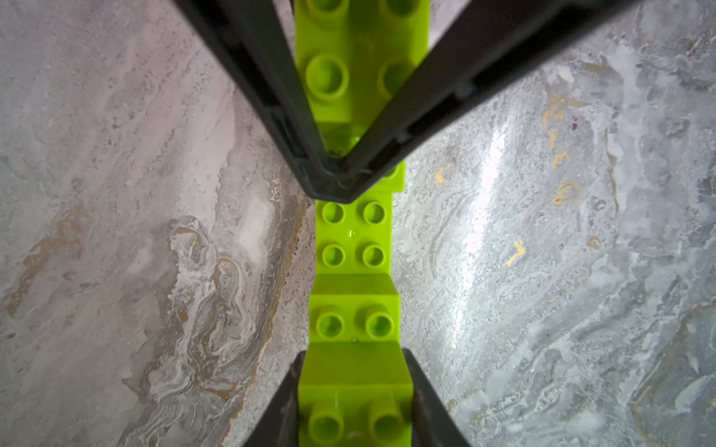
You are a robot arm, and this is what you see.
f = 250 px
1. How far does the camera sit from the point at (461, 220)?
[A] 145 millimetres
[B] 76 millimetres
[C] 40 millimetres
A
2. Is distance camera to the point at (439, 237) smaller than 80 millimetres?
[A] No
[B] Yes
A
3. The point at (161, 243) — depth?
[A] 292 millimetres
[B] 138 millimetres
B
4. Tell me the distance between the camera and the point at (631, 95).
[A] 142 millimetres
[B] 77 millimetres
A
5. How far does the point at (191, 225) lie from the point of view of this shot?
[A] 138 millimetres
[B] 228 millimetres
A
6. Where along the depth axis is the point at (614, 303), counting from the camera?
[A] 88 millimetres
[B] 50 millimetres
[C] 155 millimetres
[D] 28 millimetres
C
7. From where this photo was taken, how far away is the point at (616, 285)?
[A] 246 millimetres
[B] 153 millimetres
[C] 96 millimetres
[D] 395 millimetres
B
